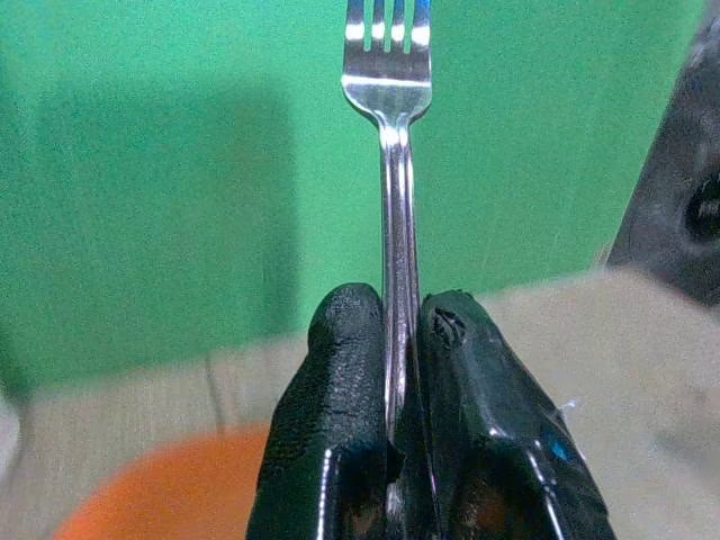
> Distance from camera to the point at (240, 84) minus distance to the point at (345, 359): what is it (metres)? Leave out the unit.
0.169
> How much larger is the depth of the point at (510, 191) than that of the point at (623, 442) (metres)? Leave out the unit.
0.071
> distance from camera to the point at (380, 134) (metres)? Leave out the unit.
0.116
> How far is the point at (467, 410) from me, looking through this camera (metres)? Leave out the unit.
0.061
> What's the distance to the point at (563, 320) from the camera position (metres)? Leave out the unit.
0.382
